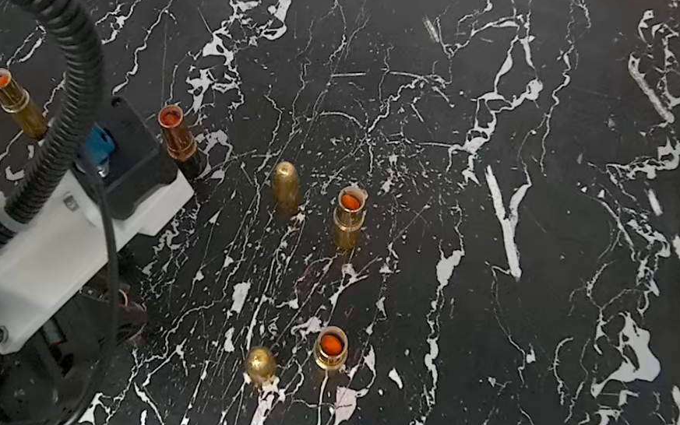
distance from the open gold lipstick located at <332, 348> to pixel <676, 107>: 13 inches
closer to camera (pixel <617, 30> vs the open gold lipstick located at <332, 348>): the open gold lipstick located at <332, 348>
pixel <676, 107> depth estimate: 17 inches
